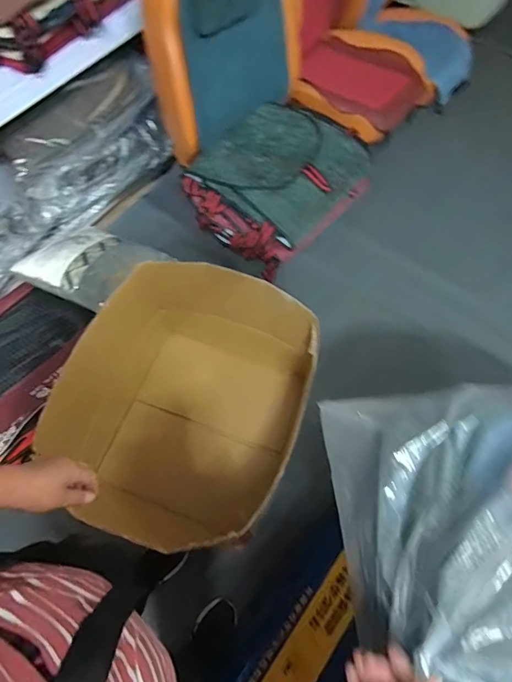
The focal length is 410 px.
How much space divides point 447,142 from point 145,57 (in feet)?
4.61

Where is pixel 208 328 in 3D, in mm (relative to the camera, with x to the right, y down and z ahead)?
(-149, -40, 1295)

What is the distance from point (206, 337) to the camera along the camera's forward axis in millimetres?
1301

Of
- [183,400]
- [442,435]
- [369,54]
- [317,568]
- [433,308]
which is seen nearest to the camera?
[442,435]

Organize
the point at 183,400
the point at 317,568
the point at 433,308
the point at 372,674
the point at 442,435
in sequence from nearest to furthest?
1. the point at 372,674
2. the point at 442,435
3. the point at 317,568
4. the point at 183,400
5. the point at 433,308

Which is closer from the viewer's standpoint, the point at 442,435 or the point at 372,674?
the point at 372,674

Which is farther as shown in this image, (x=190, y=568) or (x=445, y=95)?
(x=445, y=95)

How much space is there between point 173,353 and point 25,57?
2.858 ft

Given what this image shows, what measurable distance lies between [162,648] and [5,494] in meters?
0.22

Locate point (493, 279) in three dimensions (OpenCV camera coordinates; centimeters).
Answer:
(88.0, -22.9, 153.3)

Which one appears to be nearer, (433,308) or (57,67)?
(57,67)

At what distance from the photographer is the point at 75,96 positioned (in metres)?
1.25

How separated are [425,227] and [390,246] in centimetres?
16.4

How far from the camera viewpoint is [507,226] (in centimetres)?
198.0

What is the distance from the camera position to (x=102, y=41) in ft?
3.91

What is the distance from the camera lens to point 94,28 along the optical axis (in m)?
1.15

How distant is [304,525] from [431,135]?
6.109ft

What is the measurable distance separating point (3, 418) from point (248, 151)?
1079 millimetres

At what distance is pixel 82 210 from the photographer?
4.666 ft

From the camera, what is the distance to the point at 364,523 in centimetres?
52.4

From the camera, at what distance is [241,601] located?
1033mm

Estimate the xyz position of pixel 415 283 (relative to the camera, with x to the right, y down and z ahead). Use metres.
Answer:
(0.596, -0.215, 1.543)

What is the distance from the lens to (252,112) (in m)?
1.39
